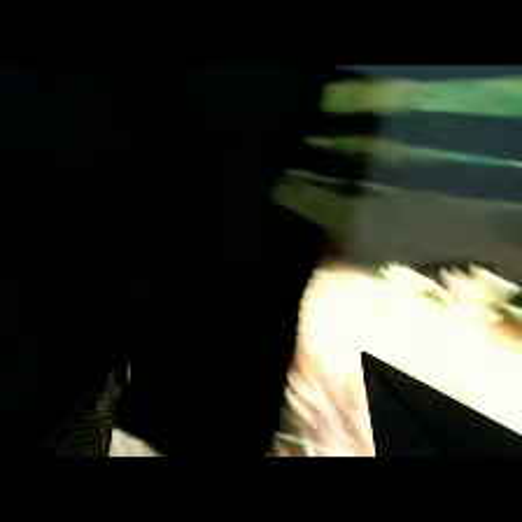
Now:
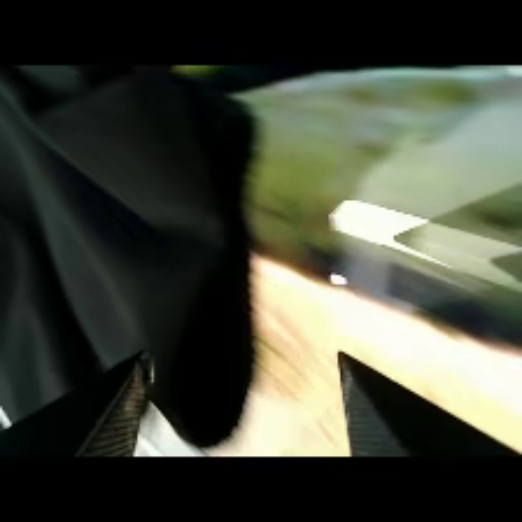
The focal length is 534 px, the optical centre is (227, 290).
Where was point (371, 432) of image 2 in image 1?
on the gripper
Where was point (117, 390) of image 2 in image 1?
on the gripper
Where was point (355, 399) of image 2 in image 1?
on the gripper
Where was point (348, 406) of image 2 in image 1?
on the gripper
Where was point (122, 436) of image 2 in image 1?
on the gripper
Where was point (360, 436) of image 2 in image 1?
on the gripper
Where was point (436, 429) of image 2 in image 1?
on the gripper
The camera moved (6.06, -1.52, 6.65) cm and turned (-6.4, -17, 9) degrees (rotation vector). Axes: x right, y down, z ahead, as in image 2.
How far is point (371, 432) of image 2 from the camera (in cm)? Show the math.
Match in image 1: it moves with the camera, so can't triangulate
Depth ~ 13.5 cm
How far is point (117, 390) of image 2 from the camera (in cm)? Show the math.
Match in image 1: it moves with the camera, so can't triangulate
Depth ~ 13.5 cm
